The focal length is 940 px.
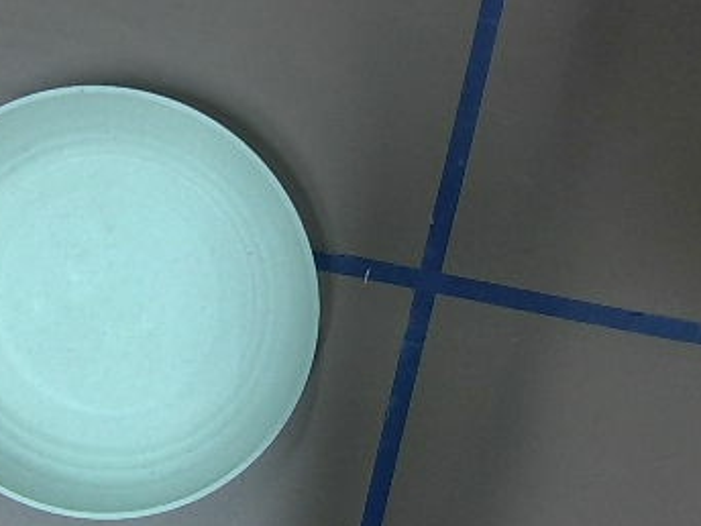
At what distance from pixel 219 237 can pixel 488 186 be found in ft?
0.420

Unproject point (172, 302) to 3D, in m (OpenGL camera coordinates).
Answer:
(-0.085, -0.019, -0.442)

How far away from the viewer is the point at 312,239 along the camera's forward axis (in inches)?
17.63

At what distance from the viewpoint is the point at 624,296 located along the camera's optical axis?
0.464 metres

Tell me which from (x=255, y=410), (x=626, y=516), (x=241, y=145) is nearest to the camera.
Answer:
(x=241, y=145)

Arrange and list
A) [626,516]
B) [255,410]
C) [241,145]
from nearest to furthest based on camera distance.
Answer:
[241,145]
[255,410]
[626,516]

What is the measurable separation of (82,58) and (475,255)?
8.13 inches

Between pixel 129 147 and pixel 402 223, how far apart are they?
0.133 metres

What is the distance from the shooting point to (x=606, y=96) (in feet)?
1.478

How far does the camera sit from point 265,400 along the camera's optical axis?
1.460 ft

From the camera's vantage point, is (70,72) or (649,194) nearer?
(70,72)

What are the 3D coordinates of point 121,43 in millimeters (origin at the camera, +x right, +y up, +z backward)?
(-106, 102, -428)

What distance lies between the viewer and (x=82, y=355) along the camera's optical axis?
441 mm

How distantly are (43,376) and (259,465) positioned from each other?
0.114 meters

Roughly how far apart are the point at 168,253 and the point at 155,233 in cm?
1.1

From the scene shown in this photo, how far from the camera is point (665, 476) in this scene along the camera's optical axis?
1.570 feet

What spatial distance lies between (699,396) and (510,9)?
206mm

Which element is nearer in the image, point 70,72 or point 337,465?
point 70,72

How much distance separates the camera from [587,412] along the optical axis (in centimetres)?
47.1

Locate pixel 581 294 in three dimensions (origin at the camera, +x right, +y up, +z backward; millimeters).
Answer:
(108, -15, -463)

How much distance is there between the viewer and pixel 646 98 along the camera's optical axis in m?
0.452

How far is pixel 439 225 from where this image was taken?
1.483ft
